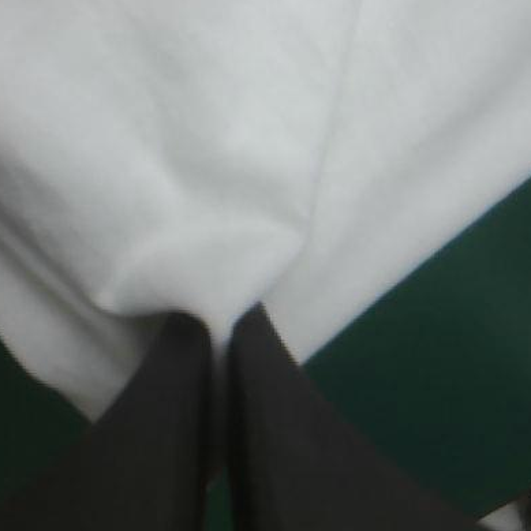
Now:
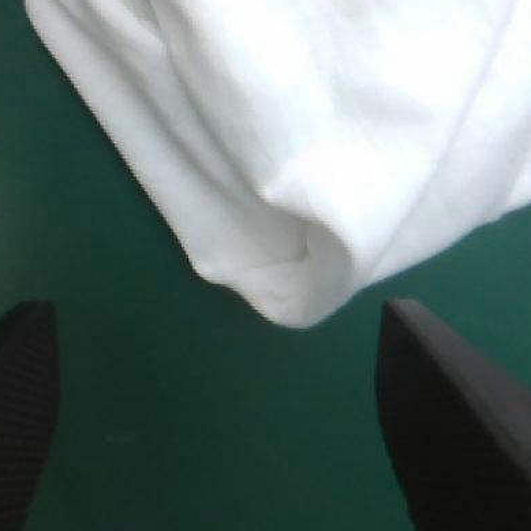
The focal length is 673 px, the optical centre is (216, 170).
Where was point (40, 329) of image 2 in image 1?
on the gripper
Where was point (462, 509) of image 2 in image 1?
on the gripper
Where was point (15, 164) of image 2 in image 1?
out of view
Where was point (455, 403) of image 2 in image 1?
on the gripper
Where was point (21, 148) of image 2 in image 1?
out of view
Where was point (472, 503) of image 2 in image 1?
on the gripper
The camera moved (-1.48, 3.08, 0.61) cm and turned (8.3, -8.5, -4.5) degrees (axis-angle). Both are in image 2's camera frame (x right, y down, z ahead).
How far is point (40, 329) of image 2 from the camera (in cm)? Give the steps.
Same point in image 1: it moves with the camera, so can't triangulate
Estimated depth: about 10.7 cm
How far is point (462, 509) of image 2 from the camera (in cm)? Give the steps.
Same point in image 1: it moves with the camera, so can't triangulate
Estimated depth: about 8.6 cm
